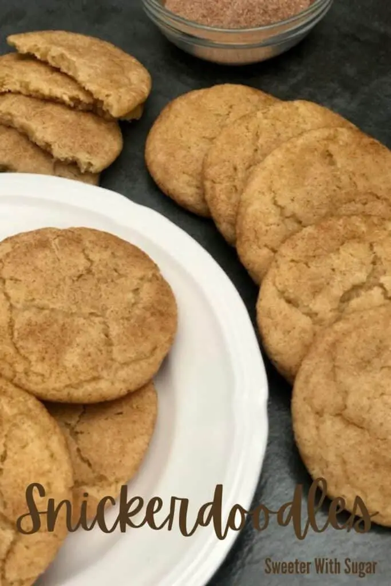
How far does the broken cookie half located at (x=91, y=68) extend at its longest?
0.075m
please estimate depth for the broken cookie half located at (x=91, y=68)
0.504m
